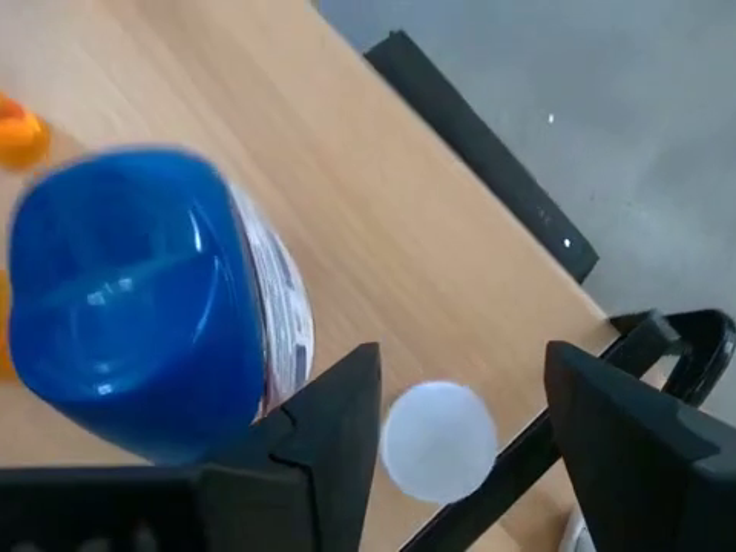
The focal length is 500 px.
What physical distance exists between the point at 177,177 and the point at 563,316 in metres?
0.134

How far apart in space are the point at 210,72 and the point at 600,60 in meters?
1.348

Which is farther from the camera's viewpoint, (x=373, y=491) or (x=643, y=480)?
(x=373, y=491)

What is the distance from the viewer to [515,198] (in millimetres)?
718

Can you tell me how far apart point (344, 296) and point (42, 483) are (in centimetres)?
14.1

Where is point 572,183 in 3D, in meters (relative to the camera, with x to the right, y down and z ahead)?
(0.514, -0.233, 1.196)

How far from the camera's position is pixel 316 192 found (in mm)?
185

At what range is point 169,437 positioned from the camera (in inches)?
3.77

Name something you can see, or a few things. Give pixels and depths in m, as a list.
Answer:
- white-capped vial (437, 437): 0.108 m
- blue bottle (131, 299): 0.088 m

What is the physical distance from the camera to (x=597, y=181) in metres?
1.195

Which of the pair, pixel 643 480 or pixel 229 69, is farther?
pixel 229 69

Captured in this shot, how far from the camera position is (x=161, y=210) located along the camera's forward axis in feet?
0.298

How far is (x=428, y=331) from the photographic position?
0.174 metres

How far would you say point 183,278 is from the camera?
0.089 meters

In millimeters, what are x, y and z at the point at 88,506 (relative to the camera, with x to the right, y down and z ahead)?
(-20, 17, 38)

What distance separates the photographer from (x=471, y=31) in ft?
4.201

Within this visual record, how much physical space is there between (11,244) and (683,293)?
1.338 metres

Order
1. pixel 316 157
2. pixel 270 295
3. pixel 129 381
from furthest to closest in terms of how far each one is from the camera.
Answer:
pixel 316 157 > pixel 270 295 > pixel 129 381
